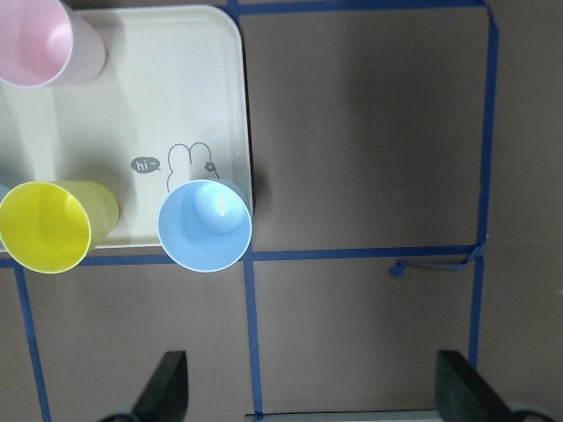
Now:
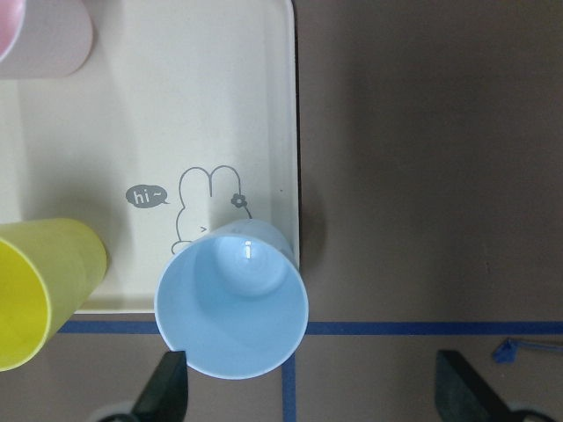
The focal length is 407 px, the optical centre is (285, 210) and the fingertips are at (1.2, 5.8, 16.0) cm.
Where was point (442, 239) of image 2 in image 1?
[350, 191]
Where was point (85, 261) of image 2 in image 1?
[107, 207]
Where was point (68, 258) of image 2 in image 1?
[97, 202]
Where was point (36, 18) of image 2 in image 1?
[77, 50]
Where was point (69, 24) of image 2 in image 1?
[93, 49]
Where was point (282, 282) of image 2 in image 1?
[241, 223]
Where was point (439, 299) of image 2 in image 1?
[350, 233]
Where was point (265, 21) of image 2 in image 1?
[222, 44]
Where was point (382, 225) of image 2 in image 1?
[309, 182]
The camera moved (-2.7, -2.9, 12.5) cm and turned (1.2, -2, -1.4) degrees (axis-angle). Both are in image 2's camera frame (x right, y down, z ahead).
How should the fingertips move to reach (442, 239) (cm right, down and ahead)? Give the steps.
Same point in image 1: (350, 191)
Lens distortion: small
Corrected for the turn = (350, 191) rotated by (-1.2, 2, 1.4) degrees = (365, 201)
Disparity in x = 365 - 442 = -77 px
Pixels from centre = 365 - 285 = 80 px
Depth = (focal length * move right - pixels from centre * move ahead) / disparity = (407 * (-2.7) - 80 * 12.5) / (-77) = (-1098.9 - 1000) / (-77) = -2098.9 / (-77) = 27.3 cm
Right of the camera = (x - centre x) * depth / focal length = (442 - 285) * 27.3 / 407 = 10.5 cm
Down from the camera = (y - centre y) * depth / focal length = (239 - 210) * 27.3 / 407 = 1.9 cm
Offset = (right, down, depth) - fingertips = (10.5, 1.9, 27.3) - (1.2, 5.8, 16.0) = (9.3, -3.9, 11.3) cm
Would closing now pinch that exact spot? no
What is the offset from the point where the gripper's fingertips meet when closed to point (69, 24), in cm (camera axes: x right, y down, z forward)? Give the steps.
Same point in image 1: (93, 49)
Lens distortion: small
Corrected for the turn = (93, 49) rotated by (-1.2, 2, 1.4) degrees = (115, 57)
Disparity in x = 115 - 69 = 46 px
Pixels from centre = 115 - 285 = -170 px
Depth = (focal length * move right - pixels from centre * move ahead) / disparity = (407 * (-2.7) - (-170) * 12.5) / 46 = (-1098.9 - (-2125)) / 46 = 1026.1 / 46 = 22.3 cm
Right of the camera = (x - centre x) * depth / focal length = (69 - 285) * 22.3 / 407 = -11.8 cm
Down from the camera = (y - centre y) * depth / focal length = (24 - 210) * 22.3 / 407 = -10.2 cm
Offset = (right, down, depth) - fingertips = (-11.8, -10.2, 22.3) - (1.2, 5.8, 16.0) = (-13.0, -16.0, 6.3) cm
Would closing now pinch that exact spot? no
